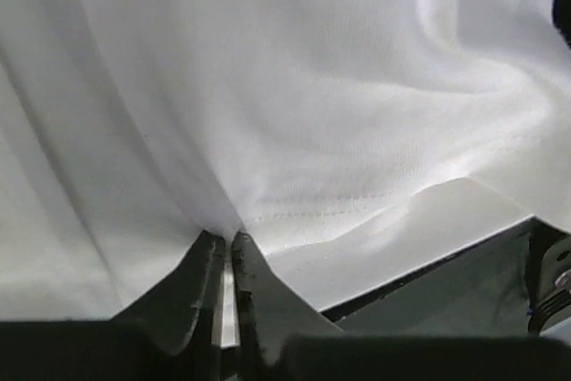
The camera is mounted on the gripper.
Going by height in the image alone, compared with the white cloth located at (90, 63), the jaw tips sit lower.
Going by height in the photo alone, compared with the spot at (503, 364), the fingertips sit higher.
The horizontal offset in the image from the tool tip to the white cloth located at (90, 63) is 2.8 centimeters left.
